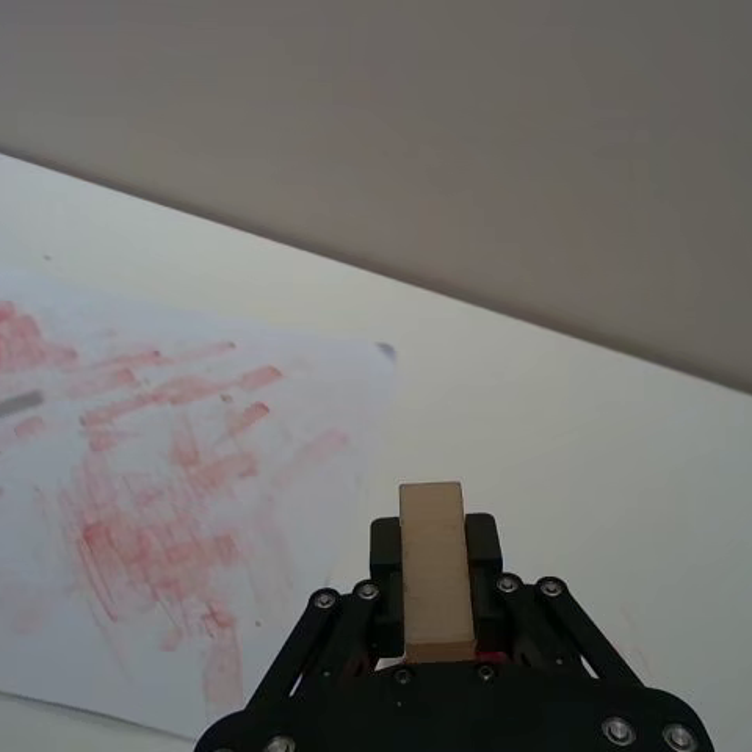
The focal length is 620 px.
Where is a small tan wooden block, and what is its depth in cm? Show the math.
Pixel: (434, 541)
Endpoints: (403, 573), (468, 571)
Apparent size = √((468 − 403)² + (573 − 571)²) = 65 px
Actual size ≈ 1.6 cm
Depth = focal length × actual size / apparent size = 620 × 1.6 / 65 = 15.3 cm
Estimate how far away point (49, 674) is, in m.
0.214
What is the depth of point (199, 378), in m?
0.306
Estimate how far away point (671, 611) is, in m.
0.262
